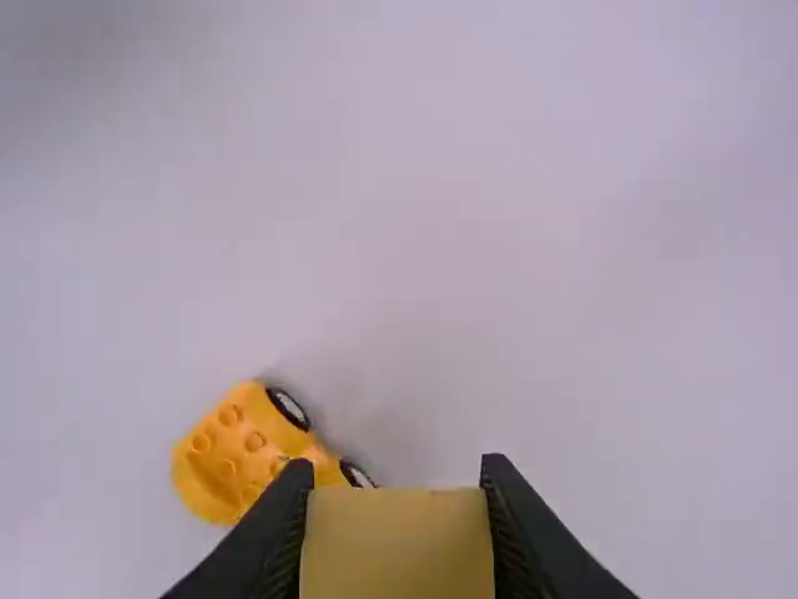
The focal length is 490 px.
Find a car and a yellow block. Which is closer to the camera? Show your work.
Car: pixel (240, 448), depth ≈ 21.4 cm
Yellow block: pixel (378, 543), depth ≈ 8.0 cm
Comparison: 8.0 < 21.4
Closer to the camera: yellow block
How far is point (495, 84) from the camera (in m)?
0.251
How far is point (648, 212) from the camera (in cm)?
24.7
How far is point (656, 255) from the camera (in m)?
0.245
